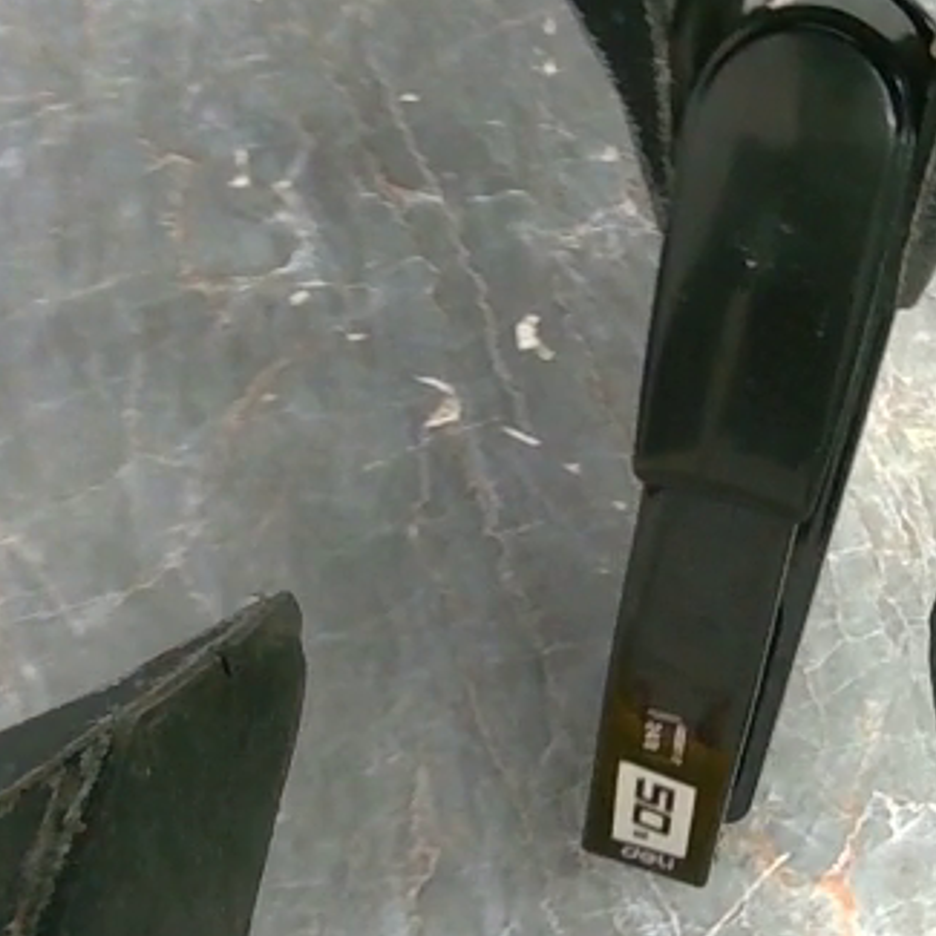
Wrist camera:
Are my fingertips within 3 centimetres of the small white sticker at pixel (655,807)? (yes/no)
No.

